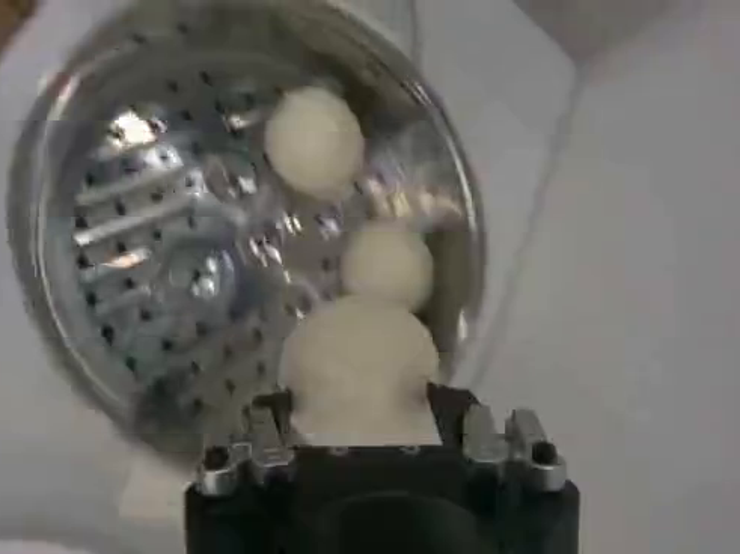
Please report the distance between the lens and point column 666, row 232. 20.5 inches
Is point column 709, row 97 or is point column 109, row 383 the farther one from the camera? point column 709, row 97
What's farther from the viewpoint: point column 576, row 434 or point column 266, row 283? point column 576, row 434
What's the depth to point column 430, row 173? 15.4 inches
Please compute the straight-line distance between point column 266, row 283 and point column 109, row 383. 4.8 inches
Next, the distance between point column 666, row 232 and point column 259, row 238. 16.2 inches
